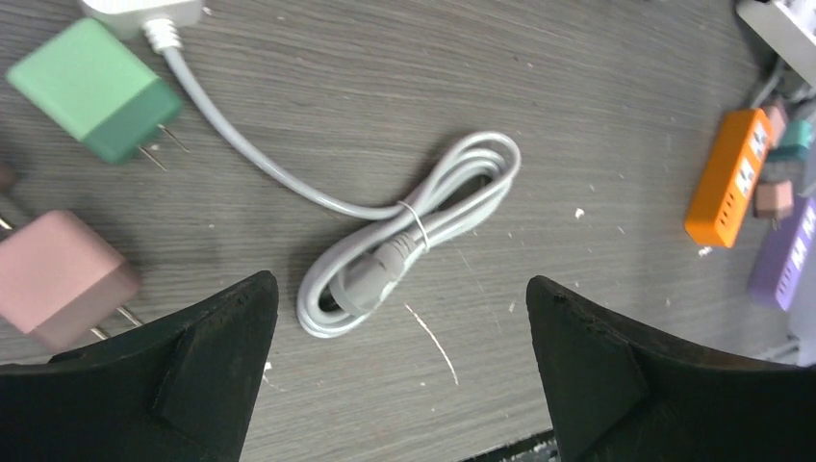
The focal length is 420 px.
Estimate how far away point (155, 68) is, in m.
0.196
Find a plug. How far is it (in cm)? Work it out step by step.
Position in the image: (83, 79)
Opposite edges: (72, 135), (138, 59)
Span in the image = √((138 − 72)² + (135 − 59)²) = 101 px
Physical span ≈ 4.0 cm
Distance = focal length × physical span / span in the image = 420 × 4.0 / 101 = 16.6 cm
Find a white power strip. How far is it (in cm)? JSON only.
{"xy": [780, 19], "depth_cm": 45.3}
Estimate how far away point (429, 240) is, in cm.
25.9
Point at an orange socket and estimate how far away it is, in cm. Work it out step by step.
Position in the image: (721, 201)
Opposite edges: (704, 245), (755, 109)
Span in the image = √((755 − 704)² + (245 − 109)²) = 145 px
Physical span ≈ 16.1 cm
Distance = focal length × physical span / span in the image = 420 × 16.1 / 145 = 46.6 cm
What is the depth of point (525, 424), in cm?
34.7
